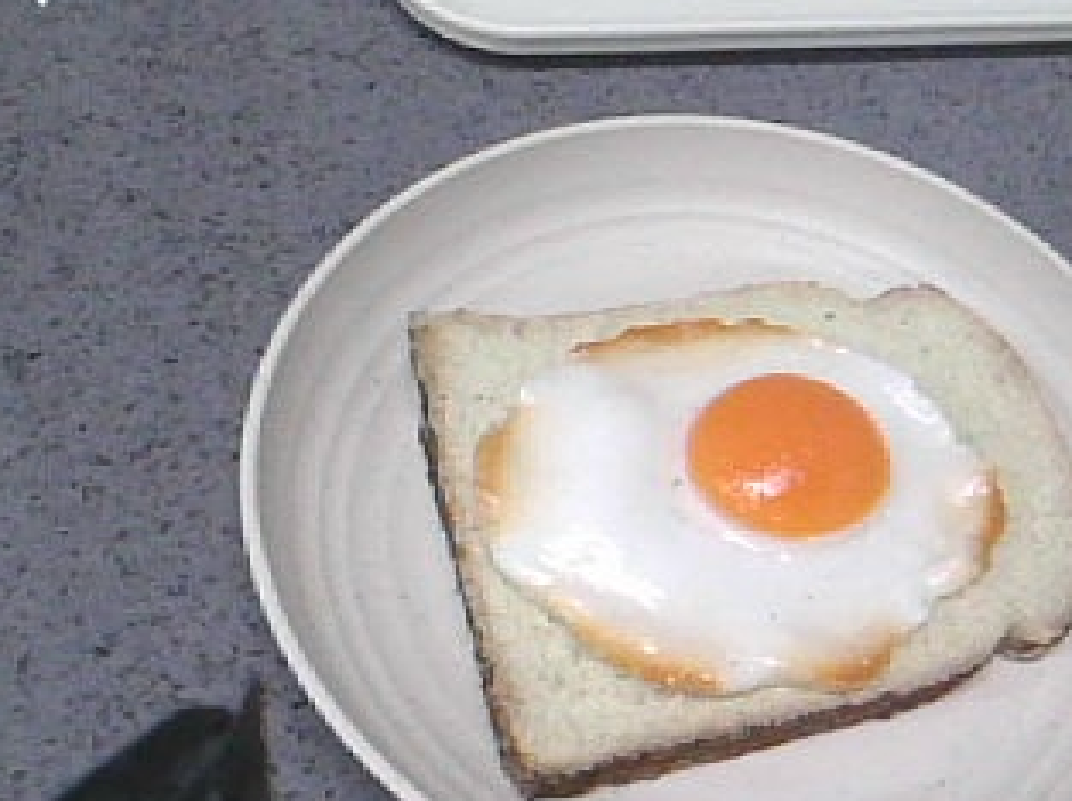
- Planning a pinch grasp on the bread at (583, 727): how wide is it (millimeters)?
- 133 mm.
